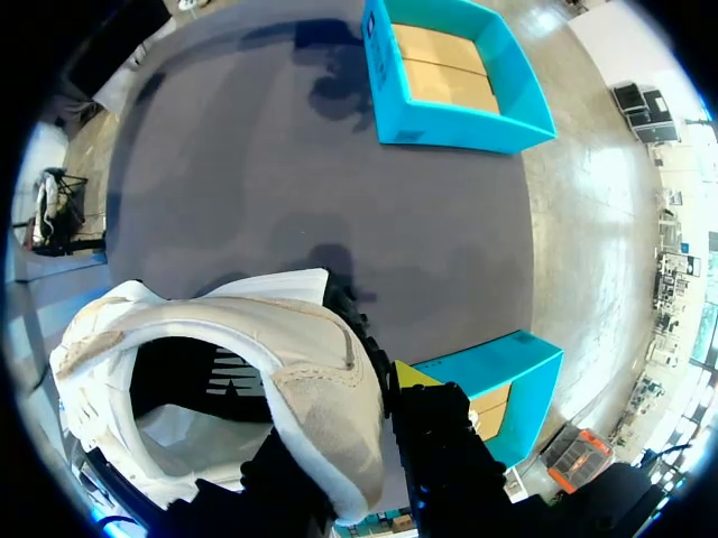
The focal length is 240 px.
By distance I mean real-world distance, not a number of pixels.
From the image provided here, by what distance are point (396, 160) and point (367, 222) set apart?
12.0 centimetres

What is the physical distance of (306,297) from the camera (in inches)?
4.40

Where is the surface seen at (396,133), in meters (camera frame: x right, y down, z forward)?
(0.033, -0.218, 0.316)

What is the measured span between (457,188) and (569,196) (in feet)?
6.306

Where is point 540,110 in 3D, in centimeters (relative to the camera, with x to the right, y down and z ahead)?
(30.6, -30.6, 27.4)

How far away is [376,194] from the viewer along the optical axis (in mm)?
370

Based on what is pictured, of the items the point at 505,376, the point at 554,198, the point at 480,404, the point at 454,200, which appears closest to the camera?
the point at 505,376

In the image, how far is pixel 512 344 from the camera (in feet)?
1.390

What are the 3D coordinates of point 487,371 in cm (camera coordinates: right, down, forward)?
(19.7, 16.8, 35.6)

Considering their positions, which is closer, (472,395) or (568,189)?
(472,395)

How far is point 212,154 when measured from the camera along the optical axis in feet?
0.989

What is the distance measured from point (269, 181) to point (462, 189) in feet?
1.113

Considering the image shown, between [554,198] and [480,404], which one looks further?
[554,198]

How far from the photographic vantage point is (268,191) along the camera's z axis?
33.6 cm

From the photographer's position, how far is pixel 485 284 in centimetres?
43.5

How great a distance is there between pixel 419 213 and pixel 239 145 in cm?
33.8

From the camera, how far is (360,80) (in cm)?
33.0

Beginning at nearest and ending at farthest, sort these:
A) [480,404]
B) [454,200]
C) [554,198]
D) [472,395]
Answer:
[472,395], [454,200], [480,404], [554,198]

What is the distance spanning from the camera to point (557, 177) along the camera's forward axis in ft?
4.542

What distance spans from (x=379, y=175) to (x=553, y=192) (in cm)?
180.9

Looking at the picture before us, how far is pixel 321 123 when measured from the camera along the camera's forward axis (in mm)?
333

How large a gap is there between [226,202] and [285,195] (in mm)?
107

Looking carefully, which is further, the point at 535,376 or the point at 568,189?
the point at 568,189
